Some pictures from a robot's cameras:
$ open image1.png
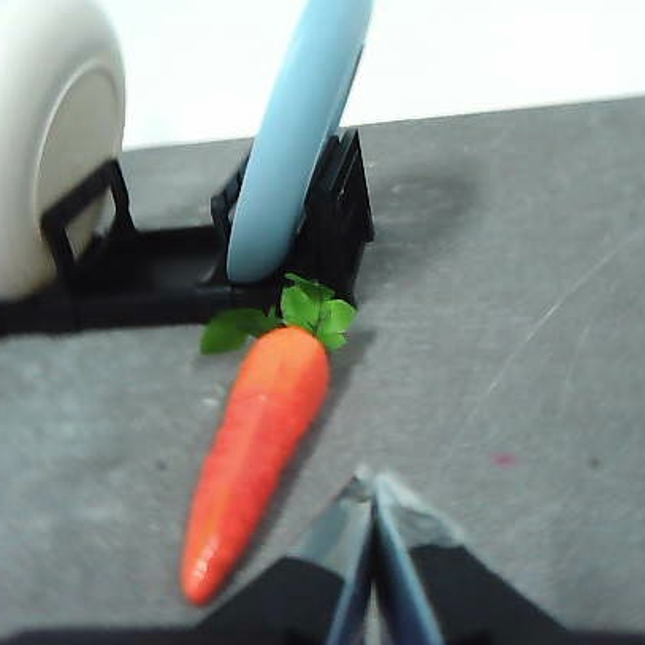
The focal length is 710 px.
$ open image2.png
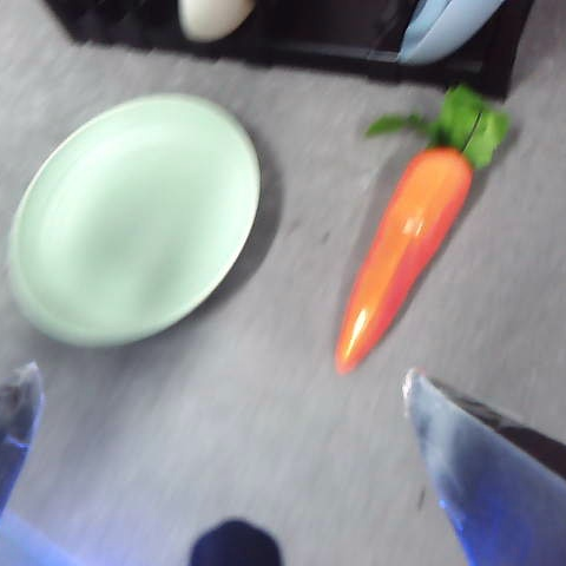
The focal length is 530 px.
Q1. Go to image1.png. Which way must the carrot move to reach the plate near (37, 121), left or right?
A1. left

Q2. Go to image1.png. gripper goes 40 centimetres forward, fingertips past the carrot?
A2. yes

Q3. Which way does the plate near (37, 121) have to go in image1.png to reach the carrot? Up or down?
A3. down

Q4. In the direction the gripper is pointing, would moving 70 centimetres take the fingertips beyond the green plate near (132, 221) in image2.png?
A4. yes

